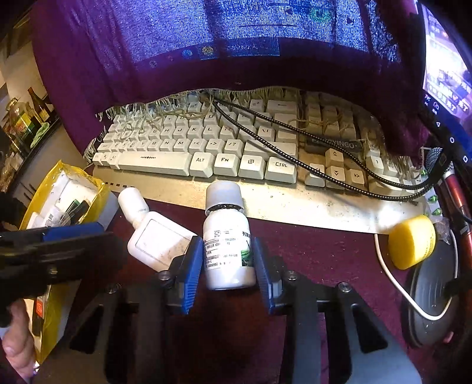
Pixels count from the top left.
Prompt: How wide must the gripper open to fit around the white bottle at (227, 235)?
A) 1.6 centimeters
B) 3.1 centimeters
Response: B

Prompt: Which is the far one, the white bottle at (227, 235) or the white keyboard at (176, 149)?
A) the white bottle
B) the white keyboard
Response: B

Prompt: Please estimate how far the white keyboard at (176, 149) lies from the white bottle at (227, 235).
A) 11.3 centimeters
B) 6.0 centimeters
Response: A

